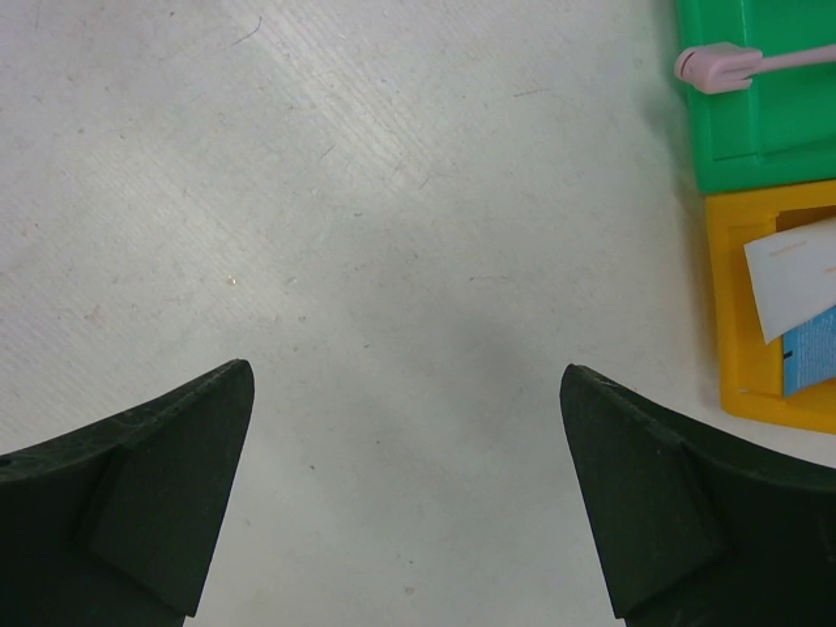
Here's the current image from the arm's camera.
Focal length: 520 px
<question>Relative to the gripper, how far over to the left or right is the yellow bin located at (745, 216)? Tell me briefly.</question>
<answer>6.2 inches right.</answer>
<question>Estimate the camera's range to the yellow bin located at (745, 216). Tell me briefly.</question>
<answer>Estimated at 9.4 inches.</answer>
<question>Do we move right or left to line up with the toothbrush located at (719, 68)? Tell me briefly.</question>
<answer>Right, I think.</answer>
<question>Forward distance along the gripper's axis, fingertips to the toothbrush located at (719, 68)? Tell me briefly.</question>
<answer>Approx. 5.2 inches.</answer>
